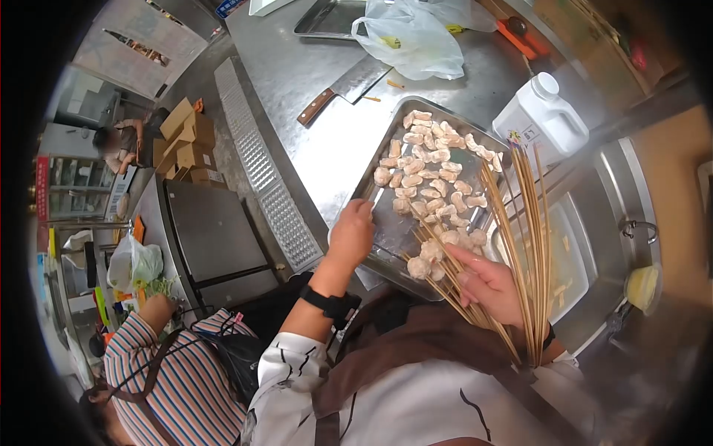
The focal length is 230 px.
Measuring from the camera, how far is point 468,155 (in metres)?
0.493

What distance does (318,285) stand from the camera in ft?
1.138

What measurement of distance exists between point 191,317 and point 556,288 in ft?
4.528

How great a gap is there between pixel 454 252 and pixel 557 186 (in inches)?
17.77

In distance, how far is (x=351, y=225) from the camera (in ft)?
1.277

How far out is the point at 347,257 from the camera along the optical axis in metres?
0.368

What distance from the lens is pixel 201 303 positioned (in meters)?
0.706

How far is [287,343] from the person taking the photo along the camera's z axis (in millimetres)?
293

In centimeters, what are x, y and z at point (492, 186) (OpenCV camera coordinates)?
(12.9, -4.4, 23.5)

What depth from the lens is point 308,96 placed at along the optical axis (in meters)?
0.528

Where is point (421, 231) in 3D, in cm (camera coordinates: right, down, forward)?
(9.5, 1.4, 50.5)

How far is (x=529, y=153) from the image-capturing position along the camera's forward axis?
1.294 ft

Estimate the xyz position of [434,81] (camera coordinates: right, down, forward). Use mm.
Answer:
(147, -380, 506)

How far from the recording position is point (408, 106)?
1.573ft

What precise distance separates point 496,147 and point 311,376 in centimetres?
59.0

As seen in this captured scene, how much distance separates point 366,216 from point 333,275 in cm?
12.5

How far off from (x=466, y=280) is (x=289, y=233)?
4.651 feet

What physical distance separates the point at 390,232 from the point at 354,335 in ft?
0.802
